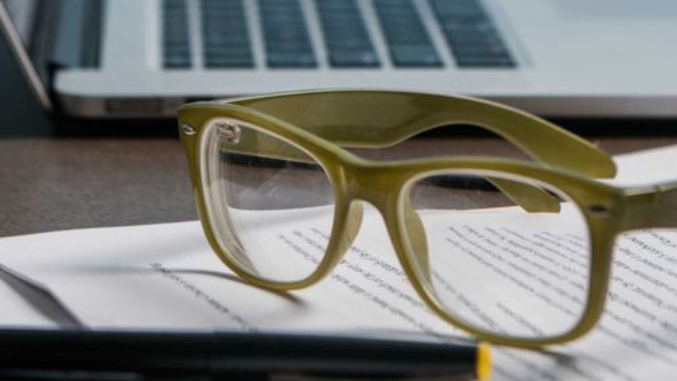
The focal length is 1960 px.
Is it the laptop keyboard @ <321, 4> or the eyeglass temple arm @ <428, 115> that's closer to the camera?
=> The eyeglass temple arm
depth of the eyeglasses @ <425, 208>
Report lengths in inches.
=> Approximately 21.7 in
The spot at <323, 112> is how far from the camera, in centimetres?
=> Approximately 57.8 cm
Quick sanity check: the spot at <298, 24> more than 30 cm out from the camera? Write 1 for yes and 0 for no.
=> 1
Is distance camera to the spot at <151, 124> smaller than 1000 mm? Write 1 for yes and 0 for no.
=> 1
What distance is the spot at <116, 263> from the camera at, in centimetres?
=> Approximately 56.6 cm
